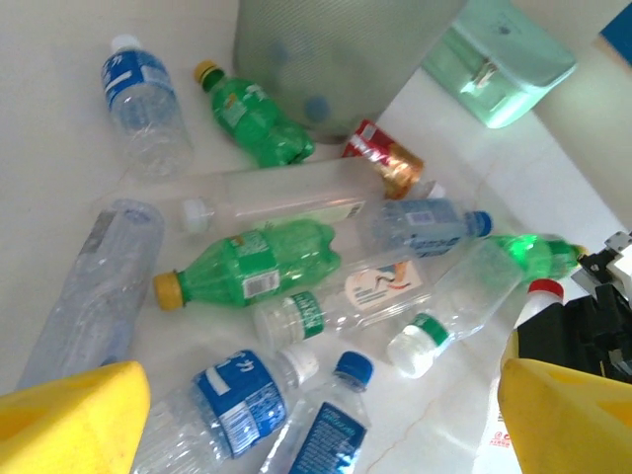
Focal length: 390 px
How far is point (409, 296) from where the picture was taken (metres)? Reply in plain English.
Measured from the camera, point (409, 296) is 0.348 metres away.
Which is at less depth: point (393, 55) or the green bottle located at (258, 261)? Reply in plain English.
Of point (393, 55) and the green bottle located at (258, 261), the shallower in depth is the green bottle located at (258, 261).
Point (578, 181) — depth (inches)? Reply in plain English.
From the lens, point (578, 181) is about 25.8 inches away.
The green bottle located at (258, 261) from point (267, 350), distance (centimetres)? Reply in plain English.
Point (267, 350) lies at a distance from the green bottle located at (258, 261) of about 7.6 centimetres.
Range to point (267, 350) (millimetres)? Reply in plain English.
The depth of point (267, 350) is 324 millimetres.
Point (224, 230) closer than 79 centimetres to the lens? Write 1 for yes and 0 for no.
1
